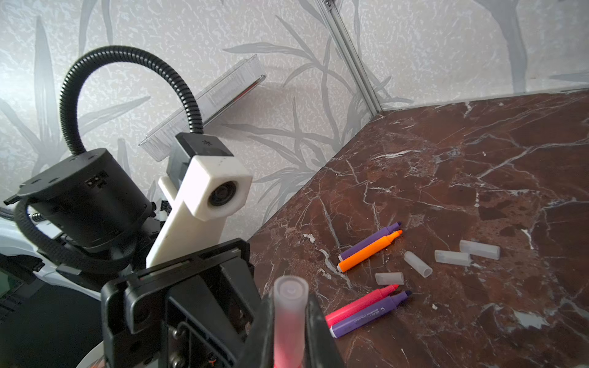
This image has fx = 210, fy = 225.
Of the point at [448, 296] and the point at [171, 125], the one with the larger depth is the point at [171, 125].
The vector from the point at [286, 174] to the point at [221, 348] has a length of 650 mm.
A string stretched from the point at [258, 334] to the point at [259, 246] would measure 554 mm.
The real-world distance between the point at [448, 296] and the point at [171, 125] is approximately 615 mm.
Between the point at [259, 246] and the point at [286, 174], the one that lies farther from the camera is the point at [286, 174].
